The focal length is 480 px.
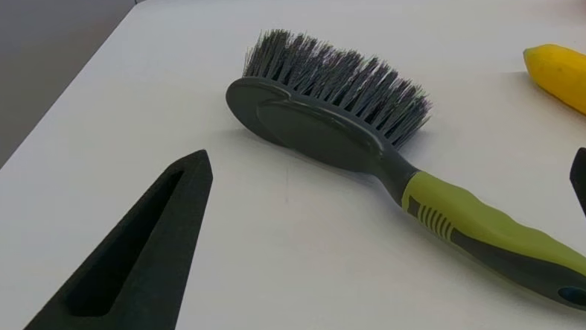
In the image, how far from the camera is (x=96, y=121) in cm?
40.9

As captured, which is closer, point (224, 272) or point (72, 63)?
point (224, 272)

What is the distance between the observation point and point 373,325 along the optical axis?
0.22 m

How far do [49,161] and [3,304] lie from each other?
12.9cm

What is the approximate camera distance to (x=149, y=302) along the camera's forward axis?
0.09 m

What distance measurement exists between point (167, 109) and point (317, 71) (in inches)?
5.64

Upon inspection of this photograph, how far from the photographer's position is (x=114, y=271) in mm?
88

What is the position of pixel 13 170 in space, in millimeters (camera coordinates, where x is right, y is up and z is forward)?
(-195, -5, 369)

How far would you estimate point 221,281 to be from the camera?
0.26 meters

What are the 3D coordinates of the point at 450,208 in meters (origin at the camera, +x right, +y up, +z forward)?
(0.081, -0.022, 0.237)

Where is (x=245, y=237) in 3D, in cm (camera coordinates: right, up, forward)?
(-2.6, -4.2, 28.1)

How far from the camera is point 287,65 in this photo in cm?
33.6

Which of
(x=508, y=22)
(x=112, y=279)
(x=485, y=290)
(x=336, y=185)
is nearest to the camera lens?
(x=112, y=279)

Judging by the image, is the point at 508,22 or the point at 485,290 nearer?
the point at 485,290

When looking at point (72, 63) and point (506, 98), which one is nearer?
point (506, 98)

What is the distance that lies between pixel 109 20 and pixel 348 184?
47.4 cm

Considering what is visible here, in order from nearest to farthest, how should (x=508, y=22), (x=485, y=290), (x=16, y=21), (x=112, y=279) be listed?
1. (x=112, y=279)
2. (x=485, y=290)
3. (x=508, y=22)
4. (x=16, y=21)

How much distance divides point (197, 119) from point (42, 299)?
17.1 cm

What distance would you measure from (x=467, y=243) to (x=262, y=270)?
0.11 metres

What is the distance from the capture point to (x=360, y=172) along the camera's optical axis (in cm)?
31.0

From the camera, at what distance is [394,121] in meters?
0.30

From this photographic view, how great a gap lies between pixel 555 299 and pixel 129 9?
0.60 meters

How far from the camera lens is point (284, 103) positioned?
0.31m
